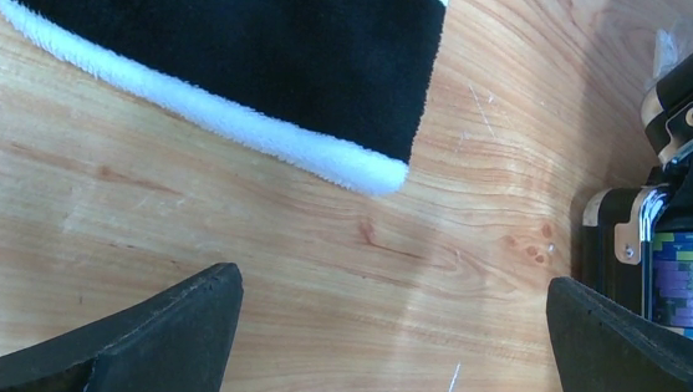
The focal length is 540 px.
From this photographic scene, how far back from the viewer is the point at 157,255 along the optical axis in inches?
5.82

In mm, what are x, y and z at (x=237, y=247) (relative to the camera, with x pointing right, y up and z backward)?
(-31, -15, -156)

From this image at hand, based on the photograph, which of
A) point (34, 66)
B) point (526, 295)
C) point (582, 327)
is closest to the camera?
point (582, 327)

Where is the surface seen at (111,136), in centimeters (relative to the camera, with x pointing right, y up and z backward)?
(-6.0, 1.5, -14.4)

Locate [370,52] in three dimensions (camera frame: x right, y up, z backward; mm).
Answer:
(7, 42, -161)

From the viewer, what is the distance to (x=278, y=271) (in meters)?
0.161

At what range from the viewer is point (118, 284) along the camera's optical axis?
14.4 centimetres

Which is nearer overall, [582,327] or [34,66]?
[582,327]

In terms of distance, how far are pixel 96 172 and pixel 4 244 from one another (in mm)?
26

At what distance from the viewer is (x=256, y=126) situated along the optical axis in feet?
0.480

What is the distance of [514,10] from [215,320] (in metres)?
0.153

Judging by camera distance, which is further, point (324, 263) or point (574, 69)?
point (574, 69)

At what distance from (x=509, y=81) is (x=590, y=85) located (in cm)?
4.4

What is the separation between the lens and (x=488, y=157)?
7.60 inches

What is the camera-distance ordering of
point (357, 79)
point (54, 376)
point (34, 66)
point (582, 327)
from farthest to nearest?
point (357, 79)
point (34, 66)
point (582, 327)
point (54, 376)

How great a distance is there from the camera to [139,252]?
146 millimetres

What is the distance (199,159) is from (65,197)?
0.034 m

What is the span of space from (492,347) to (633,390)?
0.106 m

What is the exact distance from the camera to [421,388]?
180mm

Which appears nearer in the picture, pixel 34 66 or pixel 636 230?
pixel 34 66

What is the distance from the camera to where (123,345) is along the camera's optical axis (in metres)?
0.092

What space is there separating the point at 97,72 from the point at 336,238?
3.09 inches

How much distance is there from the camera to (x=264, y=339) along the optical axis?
159 millimetres
